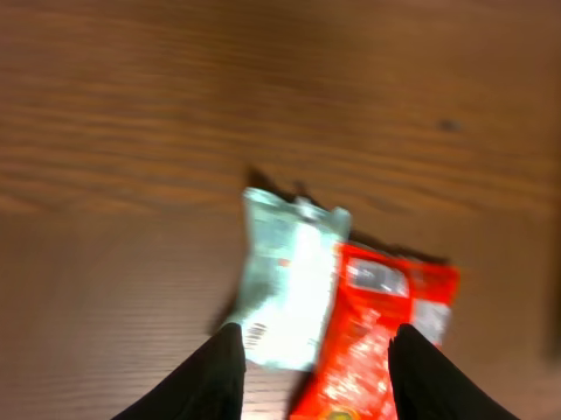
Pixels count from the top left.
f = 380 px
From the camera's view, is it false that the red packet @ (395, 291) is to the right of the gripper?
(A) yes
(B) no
(B) no
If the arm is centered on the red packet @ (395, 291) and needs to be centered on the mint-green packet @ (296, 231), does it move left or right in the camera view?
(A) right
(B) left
(B) left
